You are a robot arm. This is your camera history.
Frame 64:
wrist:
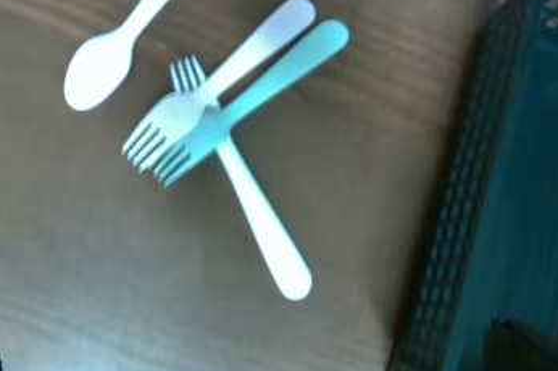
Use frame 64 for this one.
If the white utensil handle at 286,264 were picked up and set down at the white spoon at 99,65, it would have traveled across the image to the left.
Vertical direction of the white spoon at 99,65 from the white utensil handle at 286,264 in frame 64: up
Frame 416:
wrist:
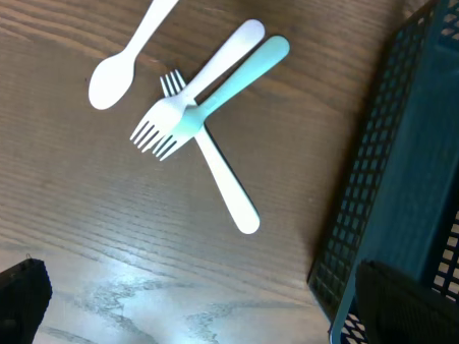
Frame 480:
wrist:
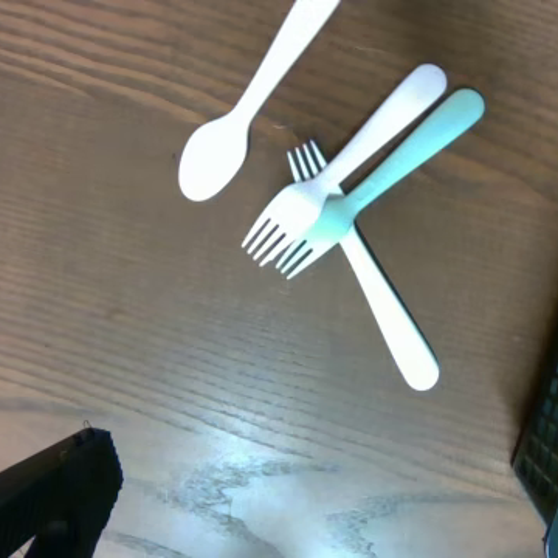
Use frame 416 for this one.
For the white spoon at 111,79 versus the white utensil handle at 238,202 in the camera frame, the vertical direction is up.
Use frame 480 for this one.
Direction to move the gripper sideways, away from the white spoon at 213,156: right.
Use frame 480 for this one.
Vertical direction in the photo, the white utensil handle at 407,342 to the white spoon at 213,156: up.
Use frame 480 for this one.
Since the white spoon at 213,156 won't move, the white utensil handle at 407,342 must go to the left in the image to meet it.
